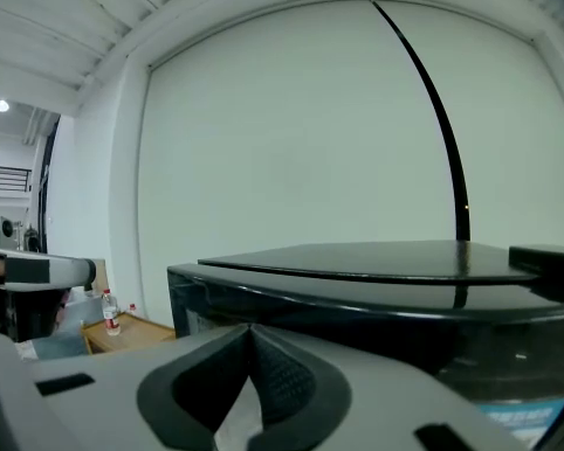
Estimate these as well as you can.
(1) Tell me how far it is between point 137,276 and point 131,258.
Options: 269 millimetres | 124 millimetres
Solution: 124 millimetres
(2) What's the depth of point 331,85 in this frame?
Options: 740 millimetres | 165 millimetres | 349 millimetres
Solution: 740 millimetres
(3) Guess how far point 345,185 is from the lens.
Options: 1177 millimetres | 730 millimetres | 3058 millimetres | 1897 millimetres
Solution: 730 millimetres
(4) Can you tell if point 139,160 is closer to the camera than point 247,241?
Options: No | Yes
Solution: No
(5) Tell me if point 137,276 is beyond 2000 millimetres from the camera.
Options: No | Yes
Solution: No
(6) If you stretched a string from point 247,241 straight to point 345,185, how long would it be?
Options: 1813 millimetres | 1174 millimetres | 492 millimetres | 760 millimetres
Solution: 492 millimetres
